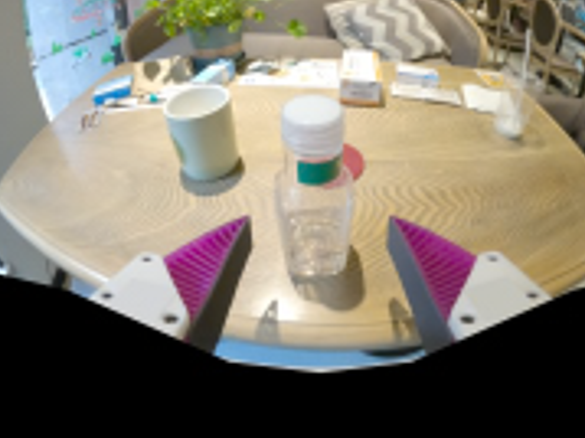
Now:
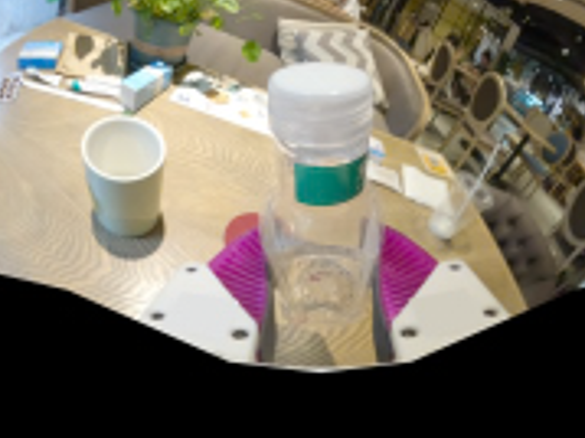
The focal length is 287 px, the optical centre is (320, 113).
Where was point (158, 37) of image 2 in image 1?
[213, 41]
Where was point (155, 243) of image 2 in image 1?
[236, 178]
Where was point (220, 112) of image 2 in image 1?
[283, 82]
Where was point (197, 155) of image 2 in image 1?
[268, 114]
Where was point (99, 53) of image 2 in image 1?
[167, 70]
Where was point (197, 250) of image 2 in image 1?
[273, 176]
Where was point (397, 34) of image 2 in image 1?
out of view
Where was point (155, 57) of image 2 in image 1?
[216, 57]
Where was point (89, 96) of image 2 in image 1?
[167, 101]
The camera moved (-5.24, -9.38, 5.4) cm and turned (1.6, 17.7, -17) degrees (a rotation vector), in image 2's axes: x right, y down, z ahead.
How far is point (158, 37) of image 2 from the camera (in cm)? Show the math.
Same point in image 1: (213, 41)
Lens distortion: too large to triangulate
Depth: about 45.0 cm
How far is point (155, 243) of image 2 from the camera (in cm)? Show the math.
Same point in image 1: (236, 178)
Lens distortion: too large to triangulate
Depth: about 23.9 cm
